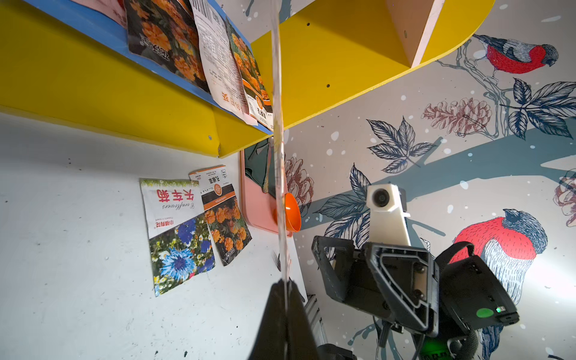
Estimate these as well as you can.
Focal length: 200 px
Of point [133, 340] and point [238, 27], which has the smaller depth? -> point [133, 340]
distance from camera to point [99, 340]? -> 7.9 in
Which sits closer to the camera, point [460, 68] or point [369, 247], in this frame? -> point [369, 247]
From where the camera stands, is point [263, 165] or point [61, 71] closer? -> point [61, 71]
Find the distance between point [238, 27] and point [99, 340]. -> 26.2 in
